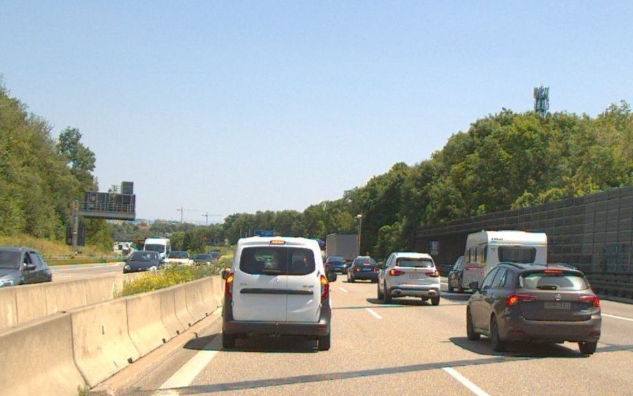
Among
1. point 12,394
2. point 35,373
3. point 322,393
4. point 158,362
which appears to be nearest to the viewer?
point 12,394

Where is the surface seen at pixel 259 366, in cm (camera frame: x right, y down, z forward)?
(-79, 223, 1495)

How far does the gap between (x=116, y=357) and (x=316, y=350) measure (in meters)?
5.36

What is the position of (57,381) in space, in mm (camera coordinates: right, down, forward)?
(-2432, 1645, 10139)

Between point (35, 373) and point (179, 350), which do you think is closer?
point (35, 373)

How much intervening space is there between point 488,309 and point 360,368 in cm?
513

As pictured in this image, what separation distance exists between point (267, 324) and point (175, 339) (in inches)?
88.1

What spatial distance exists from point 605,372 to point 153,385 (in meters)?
6.37

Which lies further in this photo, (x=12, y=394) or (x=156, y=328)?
(x=156, y=328)

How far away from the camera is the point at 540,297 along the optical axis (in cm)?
1707

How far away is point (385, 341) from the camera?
19.9 metres

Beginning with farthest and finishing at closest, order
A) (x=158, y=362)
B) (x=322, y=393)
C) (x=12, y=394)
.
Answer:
(x=158, y=362)
(x=322, y=393)
(x=12, y=394)

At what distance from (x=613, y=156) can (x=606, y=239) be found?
73.2 feet

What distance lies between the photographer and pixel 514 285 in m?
17.9

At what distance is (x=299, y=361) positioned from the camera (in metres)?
15.7

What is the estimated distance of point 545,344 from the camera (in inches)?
699

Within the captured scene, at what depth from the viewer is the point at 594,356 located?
1747 centimetres

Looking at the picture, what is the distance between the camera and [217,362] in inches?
605

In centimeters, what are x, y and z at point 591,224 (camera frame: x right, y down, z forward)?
(1443, 132, 5625)

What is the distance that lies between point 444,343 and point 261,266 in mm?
4676

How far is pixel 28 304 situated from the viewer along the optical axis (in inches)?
702

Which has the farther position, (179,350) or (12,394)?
(179,350)

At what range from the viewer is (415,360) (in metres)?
16.2
